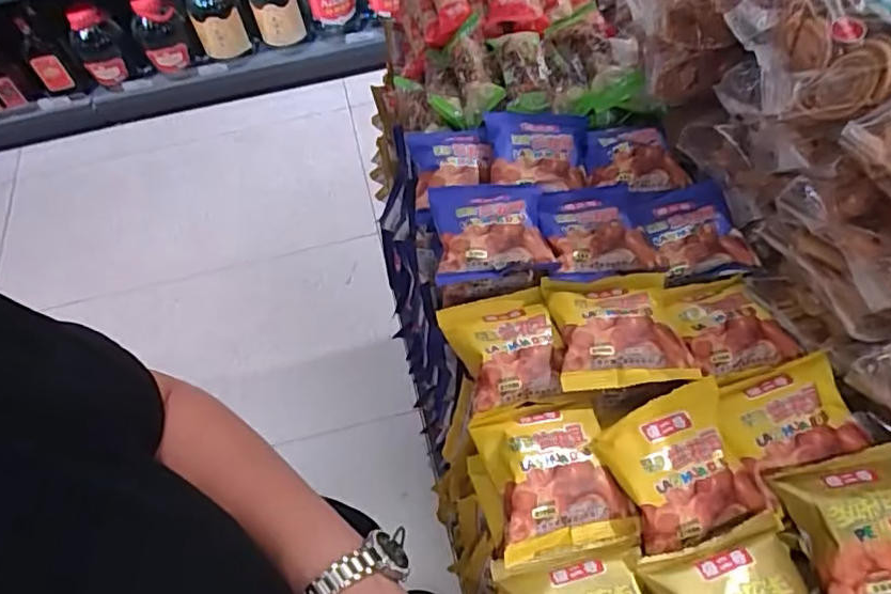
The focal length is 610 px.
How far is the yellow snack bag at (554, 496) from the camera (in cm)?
36.1
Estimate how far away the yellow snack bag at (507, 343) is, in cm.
40.6
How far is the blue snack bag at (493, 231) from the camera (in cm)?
44.3
